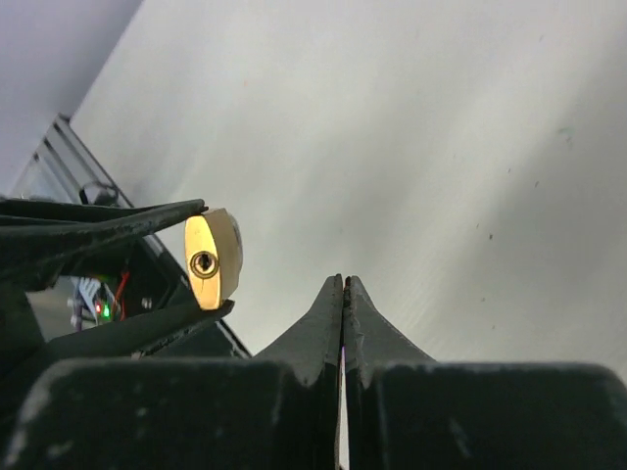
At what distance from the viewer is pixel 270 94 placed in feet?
1.50

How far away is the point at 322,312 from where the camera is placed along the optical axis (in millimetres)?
108

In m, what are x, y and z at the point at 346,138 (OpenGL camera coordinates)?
(0.031, 0.090, -0.394)

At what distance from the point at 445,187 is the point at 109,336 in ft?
0.86

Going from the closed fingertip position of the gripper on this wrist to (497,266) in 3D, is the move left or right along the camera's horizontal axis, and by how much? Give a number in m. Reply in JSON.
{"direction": "right", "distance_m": 0.124}

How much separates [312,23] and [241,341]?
0.33 meters

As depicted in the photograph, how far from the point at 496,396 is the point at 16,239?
0.14m

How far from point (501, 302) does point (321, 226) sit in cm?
16.8

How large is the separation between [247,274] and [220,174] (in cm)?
12.1

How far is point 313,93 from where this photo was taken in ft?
1.40

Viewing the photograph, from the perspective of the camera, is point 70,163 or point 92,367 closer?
point 92,367

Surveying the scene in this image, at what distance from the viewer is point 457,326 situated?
1.003 ft

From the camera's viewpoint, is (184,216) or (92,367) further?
(184,216)

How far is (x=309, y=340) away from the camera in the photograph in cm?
8.9

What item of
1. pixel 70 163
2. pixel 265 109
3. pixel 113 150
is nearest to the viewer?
pixel 265 109

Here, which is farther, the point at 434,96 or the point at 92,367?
the point at 434,96

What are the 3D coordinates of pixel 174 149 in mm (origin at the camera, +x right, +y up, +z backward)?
(-165, 103, -523)

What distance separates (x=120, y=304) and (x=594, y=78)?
1.680 feet

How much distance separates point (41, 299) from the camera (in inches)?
23.35

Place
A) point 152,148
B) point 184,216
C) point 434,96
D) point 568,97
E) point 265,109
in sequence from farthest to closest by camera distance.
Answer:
point 152,148
point 265,109
point 434,96
point 568,97
point 184,216

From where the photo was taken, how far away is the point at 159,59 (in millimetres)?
580

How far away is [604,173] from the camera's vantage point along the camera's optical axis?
0.27 metres

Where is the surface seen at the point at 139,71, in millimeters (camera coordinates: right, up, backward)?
(-236, 223, -598)

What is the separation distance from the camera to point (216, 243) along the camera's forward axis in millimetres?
163

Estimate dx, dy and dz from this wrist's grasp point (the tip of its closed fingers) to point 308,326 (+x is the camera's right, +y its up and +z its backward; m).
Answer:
(-0.012, -0.004, 0.051)

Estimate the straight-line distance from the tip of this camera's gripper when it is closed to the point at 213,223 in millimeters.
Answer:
55

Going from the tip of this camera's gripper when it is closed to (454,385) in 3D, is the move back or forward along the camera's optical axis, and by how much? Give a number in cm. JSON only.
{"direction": "back", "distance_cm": 11.7}
